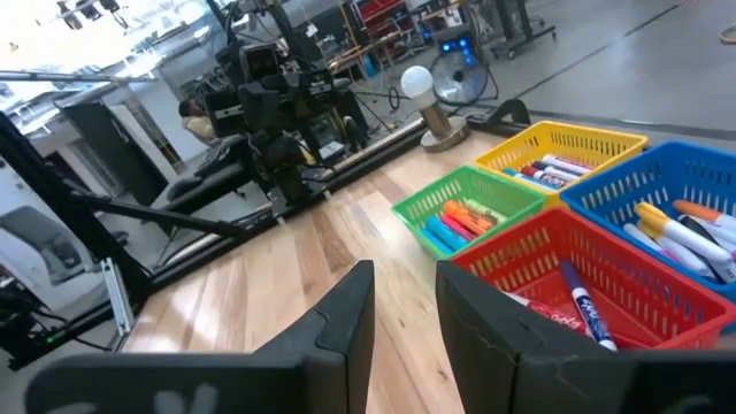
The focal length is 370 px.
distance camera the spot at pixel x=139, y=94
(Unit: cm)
419 cm
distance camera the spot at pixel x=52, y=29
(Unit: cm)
376 cm
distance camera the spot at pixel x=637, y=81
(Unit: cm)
252 cm
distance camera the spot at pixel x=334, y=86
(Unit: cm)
56 cm
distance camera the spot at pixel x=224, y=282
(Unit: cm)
64 cm
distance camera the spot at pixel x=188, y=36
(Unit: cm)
421 cm
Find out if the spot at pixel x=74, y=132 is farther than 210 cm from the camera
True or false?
True
